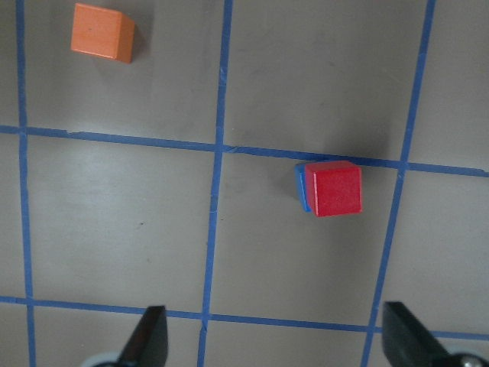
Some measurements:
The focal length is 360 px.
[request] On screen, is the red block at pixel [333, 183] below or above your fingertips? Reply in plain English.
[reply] The red block at pixel [333, 183] appears above the fingertips in the image.
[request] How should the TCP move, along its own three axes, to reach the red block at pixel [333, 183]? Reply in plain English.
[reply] Relative to the jaws and in their own frame, the red block at pixel [333, 183] is 7.6 centimetres right, 3.6 centimetres up and 20.6 centimetres forward.
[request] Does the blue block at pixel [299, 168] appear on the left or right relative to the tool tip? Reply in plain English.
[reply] To reach the blue block at pixel [299, 168], the hand has to go right.
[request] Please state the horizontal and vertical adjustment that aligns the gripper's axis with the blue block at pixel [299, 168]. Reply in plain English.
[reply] To line the gripper up with the blue block at pixel [299, 168] in its own frame, it should move 5.2 centimetres right and 4.6 centimetres up.
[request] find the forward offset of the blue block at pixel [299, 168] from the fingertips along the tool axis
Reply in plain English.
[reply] The fingertips would come level with the blue block at pixel [299, 168] after a forward move of 27.5 centimetres.
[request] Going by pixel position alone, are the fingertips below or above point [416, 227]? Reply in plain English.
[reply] In the 2D image, the fingertips are below point [416, 227].
